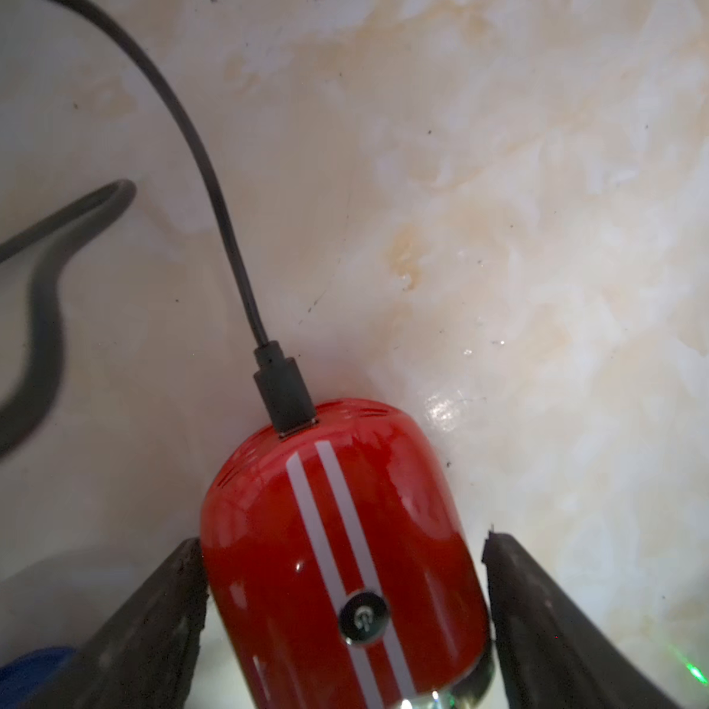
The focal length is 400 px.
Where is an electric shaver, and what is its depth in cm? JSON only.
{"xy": [341, 553], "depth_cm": 7.2}
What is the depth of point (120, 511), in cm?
9.8
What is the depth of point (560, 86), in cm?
11.3
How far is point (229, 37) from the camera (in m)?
0.095
